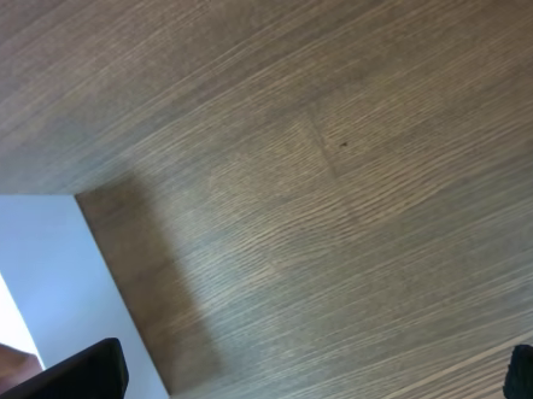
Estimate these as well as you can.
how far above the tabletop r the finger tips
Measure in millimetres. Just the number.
207

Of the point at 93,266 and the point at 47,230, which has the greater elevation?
point at 47,230

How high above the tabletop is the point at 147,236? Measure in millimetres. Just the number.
0

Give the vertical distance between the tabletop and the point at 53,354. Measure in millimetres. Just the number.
85

